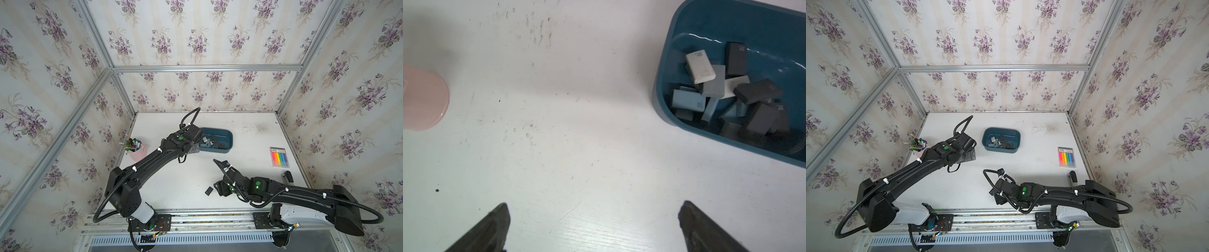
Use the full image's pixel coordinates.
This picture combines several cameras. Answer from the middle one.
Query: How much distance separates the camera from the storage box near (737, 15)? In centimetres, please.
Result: 22.2 cm
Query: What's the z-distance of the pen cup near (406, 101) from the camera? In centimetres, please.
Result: 20.4 cm
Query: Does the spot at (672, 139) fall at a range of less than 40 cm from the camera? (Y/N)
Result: Y
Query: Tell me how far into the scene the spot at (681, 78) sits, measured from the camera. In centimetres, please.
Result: 26.3 cm
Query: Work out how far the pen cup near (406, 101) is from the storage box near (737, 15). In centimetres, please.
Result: 43.8 cm
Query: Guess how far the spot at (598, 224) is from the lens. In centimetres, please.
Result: 25.5 cm
